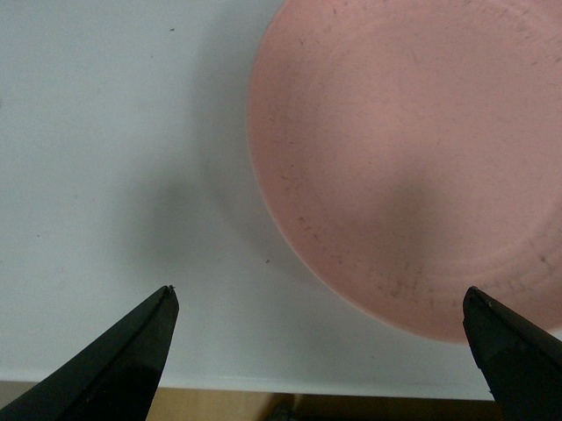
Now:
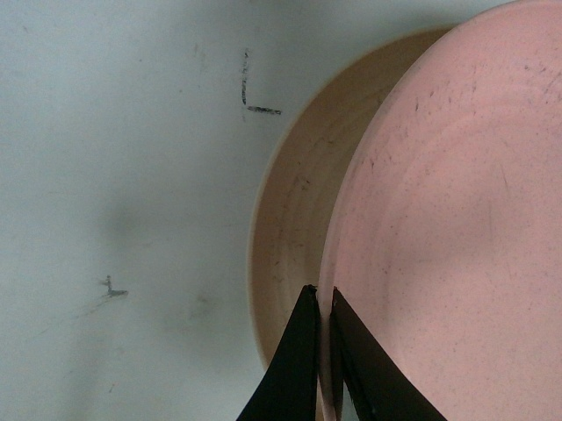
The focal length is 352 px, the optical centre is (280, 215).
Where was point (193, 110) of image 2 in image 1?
out of view
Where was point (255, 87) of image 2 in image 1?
out of view
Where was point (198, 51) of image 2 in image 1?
out of view
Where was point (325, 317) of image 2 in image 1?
on the gripper
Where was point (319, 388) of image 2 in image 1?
on the gripper
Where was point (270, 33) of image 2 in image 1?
out of view
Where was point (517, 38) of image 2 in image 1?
out of view
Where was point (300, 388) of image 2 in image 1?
on the gripper
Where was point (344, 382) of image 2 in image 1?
on the gripper
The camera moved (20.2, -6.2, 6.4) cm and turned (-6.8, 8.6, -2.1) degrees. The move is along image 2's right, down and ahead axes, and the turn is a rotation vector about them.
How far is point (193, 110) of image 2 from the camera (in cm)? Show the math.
In image 1: out of view, so can't triangulate
Depth ≈ 16.4 cm
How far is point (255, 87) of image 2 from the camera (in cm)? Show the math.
In image 1: out of view, so can't triangulate
Depth ≈ 16.9 cm
